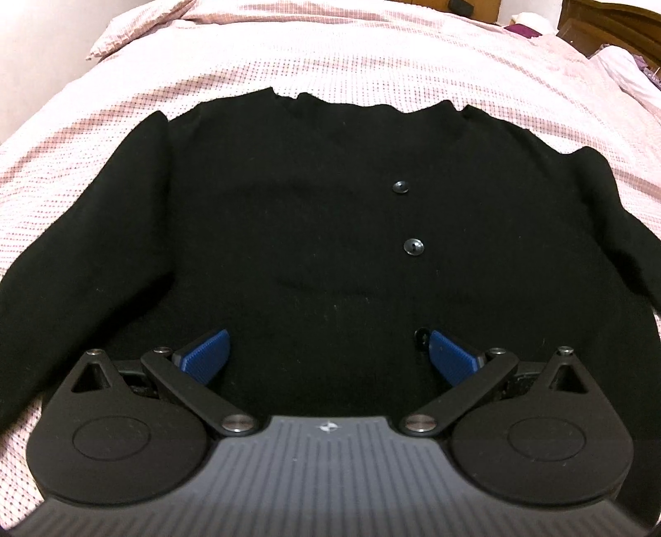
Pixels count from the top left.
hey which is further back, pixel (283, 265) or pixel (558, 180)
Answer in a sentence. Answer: Between pixel (283, 265) and pixel (558, 180), the greater distance from the camera belongs to pixel (558, 180).
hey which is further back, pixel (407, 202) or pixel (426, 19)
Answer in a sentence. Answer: Between pixel (407, 202) and pixel (426, 19), the greater distance from the camera belongs to pixel (426, 19).
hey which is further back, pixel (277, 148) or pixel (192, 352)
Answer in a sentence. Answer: Between pixel (277, 148) and pixel (192, 352), the greater distance from the camera belongs to pixel (277, 148).
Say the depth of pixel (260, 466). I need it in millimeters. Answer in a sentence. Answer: Pixel (260, 466) lies at roughly 48 mm from the camera.
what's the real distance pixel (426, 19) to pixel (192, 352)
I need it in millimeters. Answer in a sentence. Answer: Going straight from pixel (426, 19) to pixel (192, 352) covers 1016 mm.
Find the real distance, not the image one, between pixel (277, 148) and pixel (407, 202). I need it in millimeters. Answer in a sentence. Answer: The 3D distance between pixel (277, 148) and pixel (407, 202) comes to 110 mm.
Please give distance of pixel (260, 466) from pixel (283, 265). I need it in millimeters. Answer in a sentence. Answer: The distance of pixel (260, 466) from pixel (283, 265) is about 117 mm.
